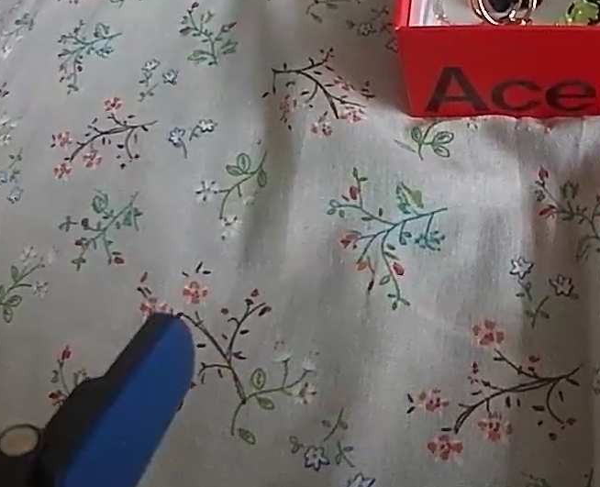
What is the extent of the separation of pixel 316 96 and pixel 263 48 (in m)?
0.051

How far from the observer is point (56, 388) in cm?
21.8

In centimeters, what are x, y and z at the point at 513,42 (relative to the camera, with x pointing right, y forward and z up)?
(7.6, 18.4, 7.2)

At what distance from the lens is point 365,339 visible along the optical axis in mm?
204

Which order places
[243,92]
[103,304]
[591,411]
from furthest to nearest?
[243,92] → [103,304] → [591,411]

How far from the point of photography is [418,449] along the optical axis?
0.181 meters

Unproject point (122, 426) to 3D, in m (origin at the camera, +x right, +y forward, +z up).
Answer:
(-0.031, 0.090, -0.031)

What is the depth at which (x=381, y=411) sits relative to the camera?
19.0cm

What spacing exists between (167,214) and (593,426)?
0.190 metres

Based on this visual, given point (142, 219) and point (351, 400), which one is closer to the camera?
point (351, 400)

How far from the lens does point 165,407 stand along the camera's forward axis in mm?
105

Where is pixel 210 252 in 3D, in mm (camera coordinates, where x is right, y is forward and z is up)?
(-38, 236, -4)

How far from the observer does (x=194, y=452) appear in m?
0.198

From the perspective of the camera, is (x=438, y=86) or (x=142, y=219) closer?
(x=438, y=86)

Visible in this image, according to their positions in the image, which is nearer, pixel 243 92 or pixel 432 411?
pixel 432 411

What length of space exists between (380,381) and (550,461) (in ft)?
0.216

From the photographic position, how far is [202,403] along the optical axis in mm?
206

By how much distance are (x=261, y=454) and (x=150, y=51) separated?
8.51 inches

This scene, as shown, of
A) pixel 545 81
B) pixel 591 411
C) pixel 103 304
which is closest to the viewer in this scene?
pixel 591 411

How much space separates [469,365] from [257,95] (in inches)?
6.04

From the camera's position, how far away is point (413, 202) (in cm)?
21.9

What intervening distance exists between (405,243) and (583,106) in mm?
95

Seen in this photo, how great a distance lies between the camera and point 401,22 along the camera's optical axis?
0.195 meters
